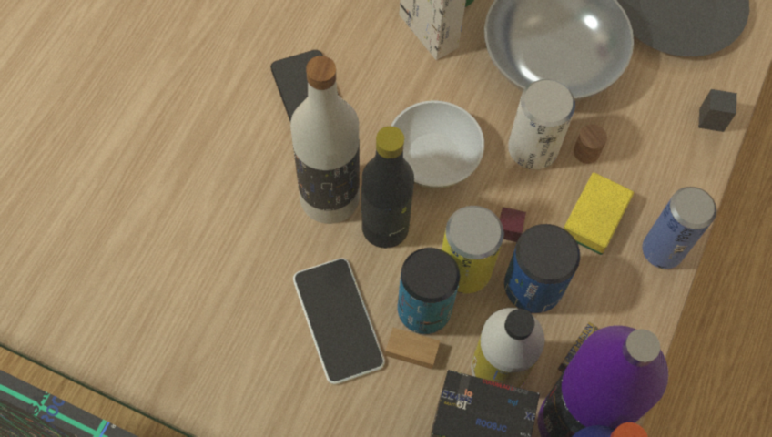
Is the camera closer to the spot at (13, 259) than to the bottle at (508, 347)? True or false? -> False
depth from camera for the spot at (589, 137)
[centimetres] A rough figure will do. -> About 129 cm
Guess how far the can at (679, 227) is from the lens. [centimetres] A rough figure will do. -> About 115 cm
Distance of the can at (679, 227) relative to the bottle at (508, 347) in centimetres? A rough figure will do. -> About 25 cm
